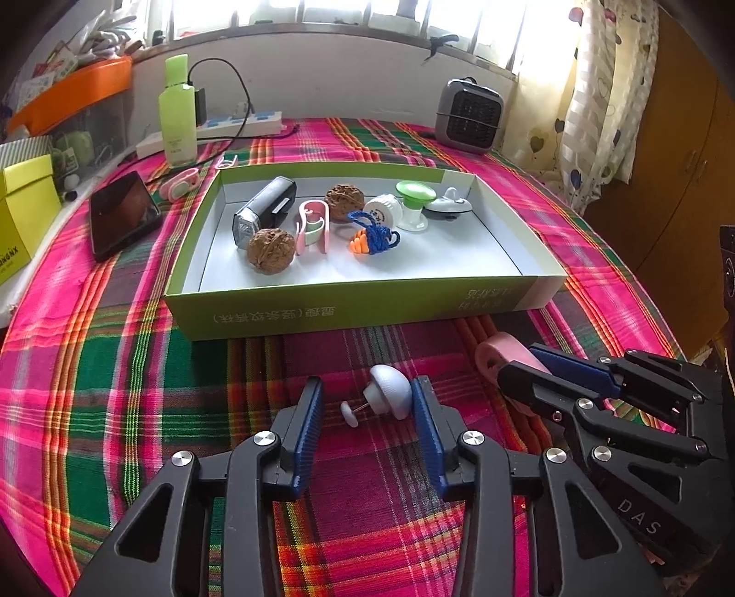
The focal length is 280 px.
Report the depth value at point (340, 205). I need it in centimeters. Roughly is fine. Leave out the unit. 20
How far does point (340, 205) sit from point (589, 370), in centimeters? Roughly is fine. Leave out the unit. 19
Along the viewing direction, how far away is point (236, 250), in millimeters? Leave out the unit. 177
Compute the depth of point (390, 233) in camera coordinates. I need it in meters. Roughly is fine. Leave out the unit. 0.19
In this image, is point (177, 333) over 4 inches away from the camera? yes
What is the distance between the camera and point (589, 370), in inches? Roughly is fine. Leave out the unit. 4
